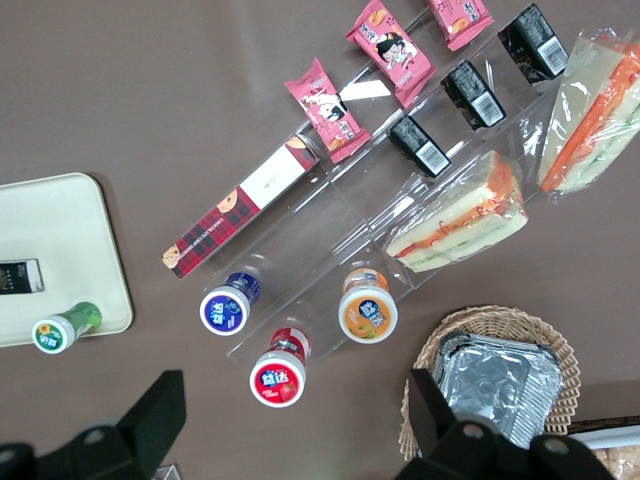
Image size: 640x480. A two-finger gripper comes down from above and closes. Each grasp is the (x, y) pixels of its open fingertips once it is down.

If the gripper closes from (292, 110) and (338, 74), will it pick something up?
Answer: Yes

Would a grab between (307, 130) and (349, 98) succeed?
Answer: No

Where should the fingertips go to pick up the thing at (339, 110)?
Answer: [[297, 117], [341, 82]]

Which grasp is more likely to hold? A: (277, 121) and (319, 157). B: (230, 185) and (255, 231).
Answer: B

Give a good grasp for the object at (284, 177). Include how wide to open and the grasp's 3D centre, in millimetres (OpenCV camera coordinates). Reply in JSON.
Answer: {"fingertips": [[227, 190], [258, 226]], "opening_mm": 63, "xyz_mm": [-106, -42, 505]}

